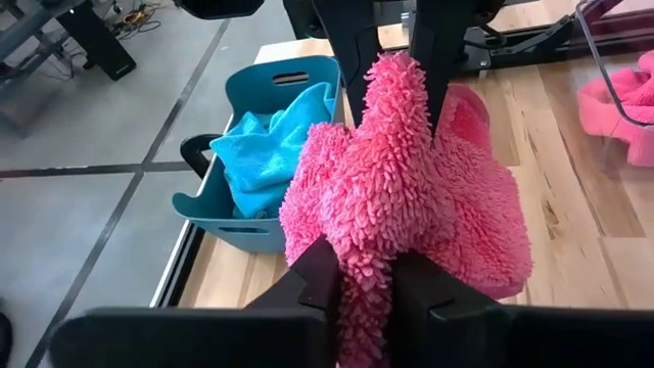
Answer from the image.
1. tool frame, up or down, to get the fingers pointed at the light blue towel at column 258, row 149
Down
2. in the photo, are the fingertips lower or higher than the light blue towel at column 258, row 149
Lower
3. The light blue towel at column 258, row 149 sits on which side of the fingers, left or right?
Left
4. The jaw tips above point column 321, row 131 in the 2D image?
No
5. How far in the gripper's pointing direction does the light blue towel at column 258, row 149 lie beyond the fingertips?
Around 33.3 cm
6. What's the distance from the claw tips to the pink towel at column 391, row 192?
Around 3.3 cm
